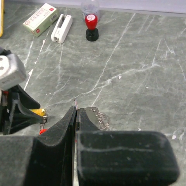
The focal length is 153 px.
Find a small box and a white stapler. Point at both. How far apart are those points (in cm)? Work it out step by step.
Small box: at (39, 19), depth ≈ 49.2 cm
White stapler: at (62, 28), depth ≈ 47.7 cm
Gap in the image plane ≈ 8.4 cm
Depth gap = 49.2 − 47.7 = 1.5 cm
Total distance = √(gap in the image plane² + depth gap²) = √(8.4² + 1.5²) = 8.5 cm
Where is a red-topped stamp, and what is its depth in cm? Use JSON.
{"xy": [90, 23], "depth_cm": 42.1}
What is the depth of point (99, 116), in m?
0.384
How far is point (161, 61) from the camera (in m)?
0.428
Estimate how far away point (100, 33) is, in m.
0.490
